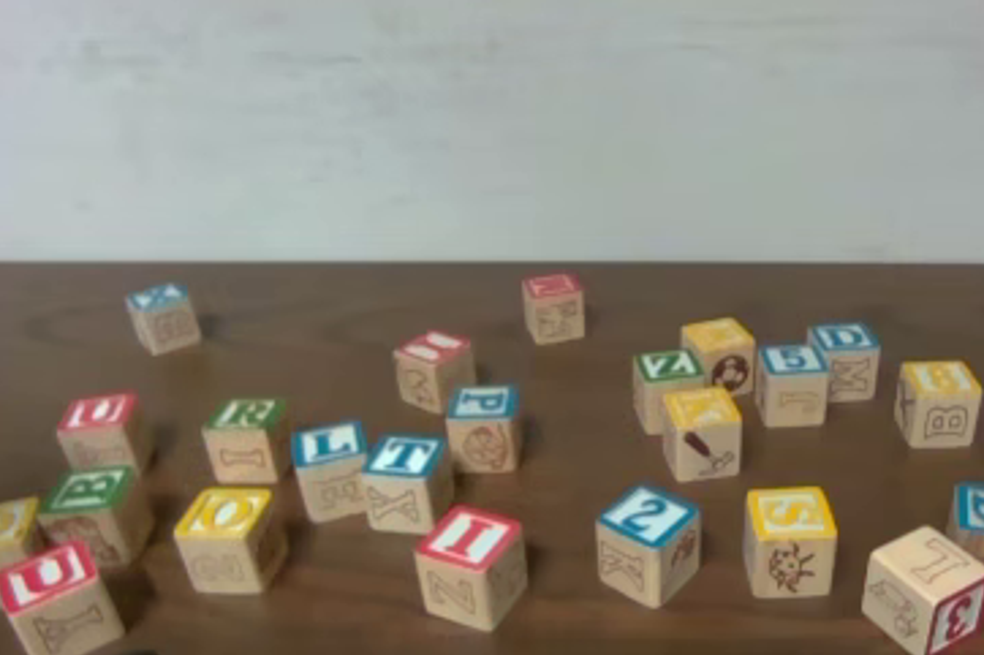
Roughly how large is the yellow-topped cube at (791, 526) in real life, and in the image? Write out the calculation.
Actual size ≈ 4.1 cm
Edge pixels: (791, 487), (791, 596)
Size in pixels = 596 − 487 = 109 px
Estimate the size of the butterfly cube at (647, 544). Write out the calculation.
Actual size ≈ 4.1 cm
Edge pixels: (626, 597), (667, 496)
Size in pixels = √((667 − 626)² + (597 − 496)²) = 109 px
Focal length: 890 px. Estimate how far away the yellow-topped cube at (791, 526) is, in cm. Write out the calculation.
Depth = focal length × actual size / size in pixels = 890 × 4.1 / 109 = 33.5 cm
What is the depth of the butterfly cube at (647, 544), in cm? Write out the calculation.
Depth = focal length × actual size / size in pixels = 890 × 4.1 / 109 = 33.5 cm
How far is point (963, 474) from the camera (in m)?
0.397
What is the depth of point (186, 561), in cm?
34.2
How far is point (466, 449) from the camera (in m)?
0.405
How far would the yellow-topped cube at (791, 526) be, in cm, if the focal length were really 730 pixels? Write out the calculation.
Depth = focal length × actual size / size in pixels = 730 × 4.1 / 109 = 27.5 cm
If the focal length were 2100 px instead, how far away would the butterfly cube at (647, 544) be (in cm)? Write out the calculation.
Depth = focal length × actual size / size in pixels = 2100 × 4.1 / 109 = 79.0 cm
